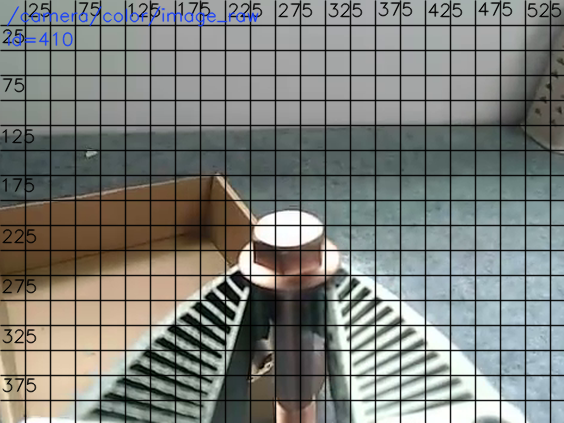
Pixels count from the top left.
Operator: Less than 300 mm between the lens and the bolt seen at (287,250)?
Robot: yes
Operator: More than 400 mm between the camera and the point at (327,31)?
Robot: yes
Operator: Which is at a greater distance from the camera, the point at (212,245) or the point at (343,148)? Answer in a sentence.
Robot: From the camera's viewpoint, the farther of the point at (212,245) and the point at (343,148) is the point at (343,148).
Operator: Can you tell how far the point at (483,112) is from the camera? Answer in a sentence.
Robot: The z-distance from the camera to the point at (483,112) is 626 mm.
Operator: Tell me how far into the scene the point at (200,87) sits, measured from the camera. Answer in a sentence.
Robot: The estimated depth of the point at (200,87) from the camera is 481 mm.
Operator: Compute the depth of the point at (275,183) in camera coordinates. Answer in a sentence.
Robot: From where the picture was taken, the point at (275,183) is about 462 mm away.
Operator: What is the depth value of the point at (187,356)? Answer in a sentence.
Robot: From the lens, the point at (187,356) is about 97 mm away.
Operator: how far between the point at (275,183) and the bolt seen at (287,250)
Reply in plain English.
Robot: Straight-line distance, the point at (275,183) to the bolt seen at (287,250): 355 mm.
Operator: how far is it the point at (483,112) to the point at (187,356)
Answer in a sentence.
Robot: The straight-line distance between the point at (483,112) and the point at (187,356) is 604 mm.
